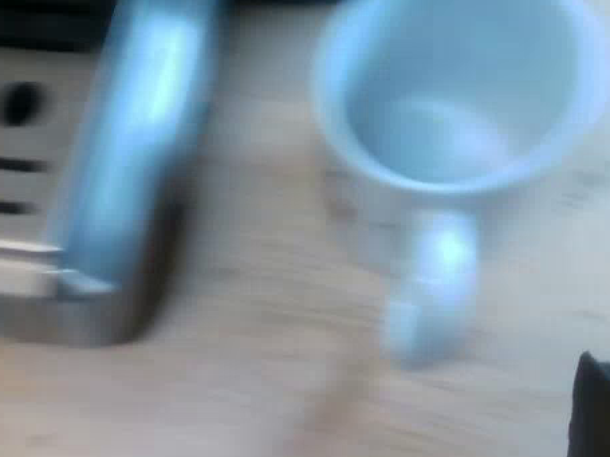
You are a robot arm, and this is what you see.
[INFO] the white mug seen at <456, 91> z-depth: 32cm.
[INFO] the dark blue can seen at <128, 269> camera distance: No dark blue can visible.
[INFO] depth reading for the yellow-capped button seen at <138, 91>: Not in the image.
